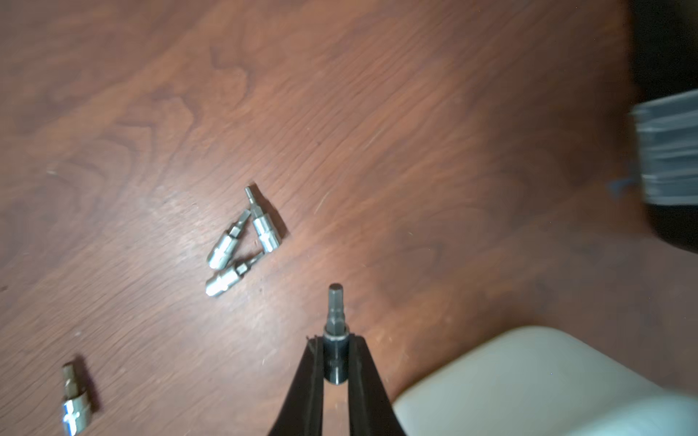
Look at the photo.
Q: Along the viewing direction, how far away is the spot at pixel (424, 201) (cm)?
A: 14.5
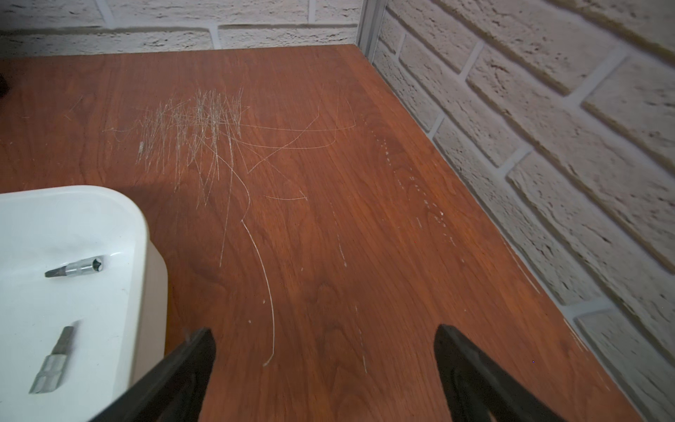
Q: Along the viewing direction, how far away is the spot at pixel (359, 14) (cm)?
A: 43.9
